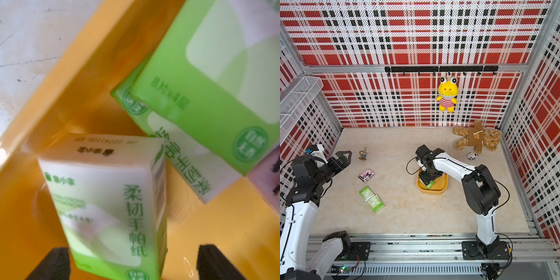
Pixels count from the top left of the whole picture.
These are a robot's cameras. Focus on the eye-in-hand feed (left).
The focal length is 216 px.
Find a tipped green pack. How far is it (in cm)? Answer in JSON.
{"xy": [114, 215], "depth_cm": 9.3}
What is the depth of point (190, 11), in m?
0.066
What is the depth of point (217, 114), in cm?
7.4
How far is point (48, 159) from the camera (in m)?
0.089
